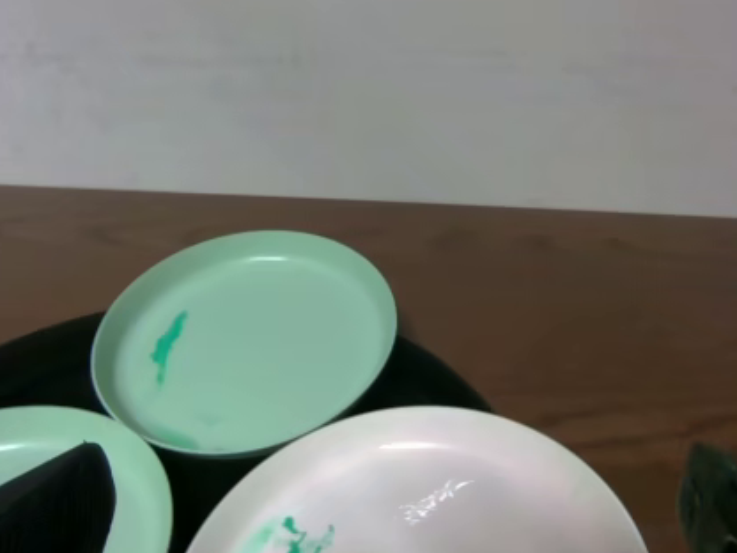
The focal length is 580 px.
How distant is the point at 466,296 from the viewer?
0.45 metres

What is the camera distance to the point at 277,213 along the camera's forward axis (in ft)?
1.94

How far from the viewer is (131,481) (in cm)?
28.1

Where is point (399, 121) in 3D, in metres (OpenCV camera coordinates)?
(0.031, -0.153, 0.570)

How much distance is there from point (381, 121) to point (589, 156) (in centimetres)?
20.9

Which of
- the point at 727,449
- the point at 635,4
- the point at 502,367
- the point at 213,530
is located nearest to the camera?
the point at 213,530

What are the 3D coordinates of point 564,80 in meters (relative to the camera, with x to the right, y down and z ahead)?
(0.183, -0.183, 0.532)

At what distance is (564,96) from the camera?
54.0 centimetres

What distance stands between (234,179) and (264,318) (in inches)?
10.99

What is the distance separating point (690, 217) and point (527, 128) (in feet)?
0.65

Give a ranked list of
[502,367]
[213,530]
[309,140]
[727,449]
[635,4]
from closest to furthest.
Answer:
[213,530] → [727,449] → [502,367] → [635,4] → [309,140]

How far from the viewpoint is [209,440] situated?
0.31m

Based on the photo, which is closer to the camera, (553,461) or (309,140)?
(553,461)

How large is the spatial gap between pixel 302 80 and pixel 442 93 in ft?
0.45

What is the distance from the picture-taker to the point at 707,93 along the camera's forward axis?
0.52 m

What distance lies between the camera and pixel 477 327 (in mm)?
416

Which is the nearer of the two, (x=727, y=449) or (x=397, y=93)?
(x=727, y=449)

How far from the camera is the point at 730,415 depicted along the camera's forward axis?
334mm

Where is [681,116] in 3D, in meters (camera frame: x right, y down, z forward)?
(0.297, -0.152, 0.535)

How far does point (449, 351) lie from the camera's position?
1.285 feet

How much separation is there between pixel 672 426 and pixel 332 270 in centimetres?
23.7

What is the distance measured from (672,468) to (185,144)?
530mm

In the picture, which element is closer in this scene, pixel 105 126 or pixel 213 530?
pixel 213 530
